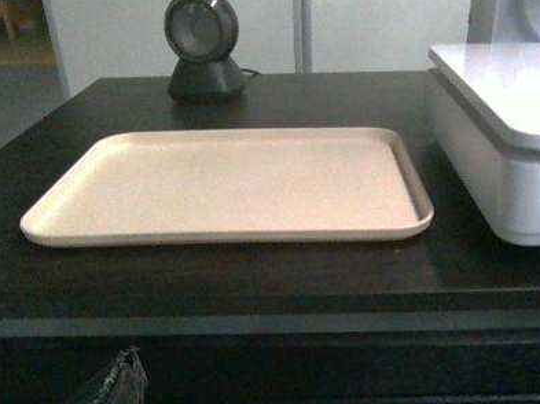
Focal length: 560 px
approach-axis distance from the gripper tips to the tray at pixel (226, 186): 370 mm
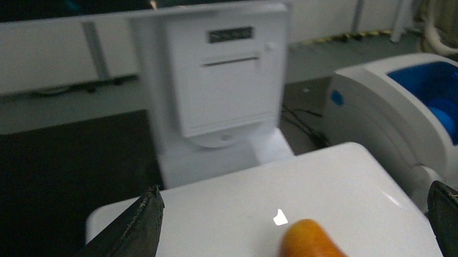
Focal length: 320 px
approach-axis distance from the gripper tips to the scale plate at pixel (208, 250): 137 mm
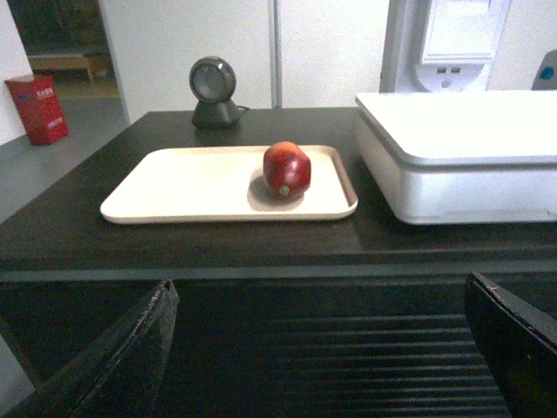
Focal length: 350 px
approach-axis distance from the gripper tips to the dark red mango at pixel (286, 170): 301 mm
